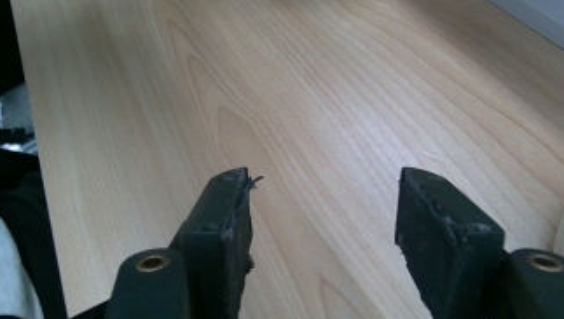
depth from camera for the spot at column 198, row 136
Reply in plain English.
The camera is 9.5 inches from the spot at column 198, row 136.
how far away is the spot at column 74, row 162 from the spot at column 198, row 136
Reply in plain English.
approx 3.5 inches
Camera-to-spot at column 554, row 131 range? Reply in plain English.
The depth is 7.2 inches.
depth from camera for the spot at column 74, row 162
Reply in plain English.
Maybe 10.2 inches.
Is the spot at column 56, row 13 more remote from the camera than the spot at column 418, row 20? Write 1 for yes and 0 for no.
1
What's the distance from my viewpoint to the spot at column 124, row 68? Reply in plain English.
11.5 inches from the camera.
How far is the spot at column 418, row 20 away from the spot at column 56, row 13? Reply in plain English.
~12.4 inches
